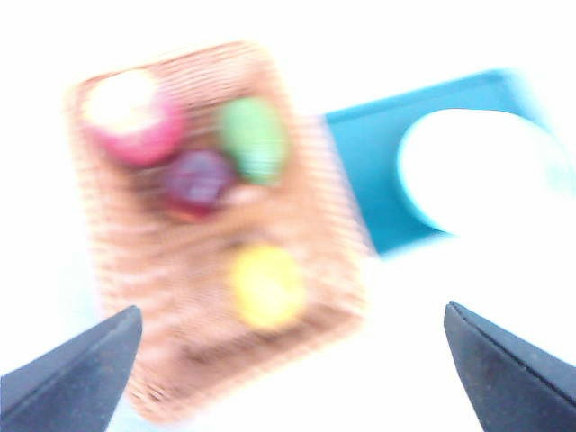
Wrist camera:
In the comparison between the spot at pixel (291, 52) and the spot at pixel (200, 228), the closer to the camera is the spot at pixel (200, 228).
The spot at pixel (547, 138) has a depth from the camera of 452 mm.
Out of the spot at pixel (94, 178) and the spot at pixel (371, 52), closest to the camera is the spot at pixel (94, 178).
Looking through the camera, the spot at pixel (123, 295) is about 308 mm away.
